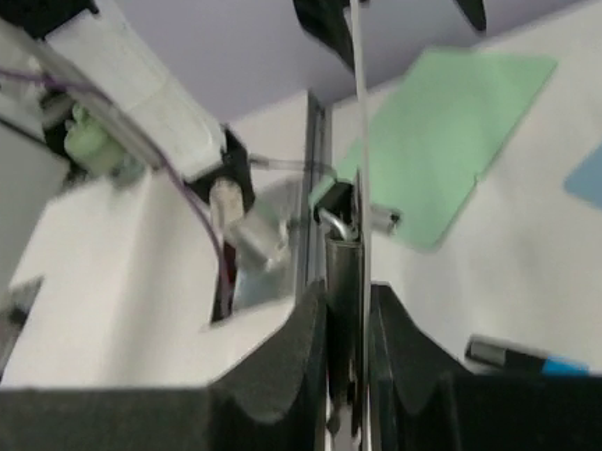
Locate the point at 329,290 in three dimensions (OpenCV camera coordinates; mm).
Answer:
(7, 15, 125)

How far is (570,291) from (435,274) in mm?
137

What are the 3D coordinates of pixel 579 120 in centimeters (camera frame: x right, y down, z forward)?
(31.1, -11.8, 58.2)

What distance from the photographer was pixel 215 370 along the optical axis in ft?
2.119

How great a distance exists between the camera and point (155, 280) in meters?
0.809

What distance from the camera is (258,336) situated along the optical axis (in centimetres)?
64.0

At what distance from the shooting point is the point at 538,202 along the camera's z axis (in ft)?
1.799

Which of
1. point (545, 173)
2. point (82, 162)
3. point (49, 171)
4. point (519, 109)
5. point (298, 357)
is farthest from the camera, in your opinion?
point (49, 171)

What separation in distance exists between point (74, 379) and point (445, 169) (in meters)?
0.565

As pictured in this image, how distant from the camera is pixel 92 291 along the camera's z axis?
876mm

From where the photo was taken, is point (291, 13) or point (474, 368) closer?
point (474, 368)

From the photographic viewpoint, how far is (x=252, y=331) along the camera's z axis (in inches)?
25.56

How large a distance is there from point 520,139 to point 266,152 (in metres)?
0.390

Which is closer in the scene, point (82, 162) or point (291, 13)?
point (291, 13)

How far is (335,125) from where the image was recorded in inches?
32.21

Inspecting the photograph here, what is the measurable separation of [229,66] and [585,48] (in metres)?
0.517

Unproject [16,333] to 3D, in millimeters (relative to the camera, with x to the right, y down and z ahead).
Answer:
(-451, 171, 919)

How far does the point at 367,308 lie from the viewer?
0.398ft

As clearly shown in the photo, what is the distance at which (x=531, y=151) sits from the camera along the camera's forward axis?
593 mm

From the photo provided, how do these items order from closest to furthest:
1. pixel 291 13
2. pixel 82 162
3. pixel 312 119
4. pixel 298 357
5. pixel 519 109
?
pixel 298 357, pixel 519 109, pixel 291 13, pixel 312 119, pixel 82 162

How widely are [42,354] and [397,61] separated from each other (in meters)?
0.689

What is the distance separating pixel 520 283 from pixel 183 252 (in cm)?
48.8
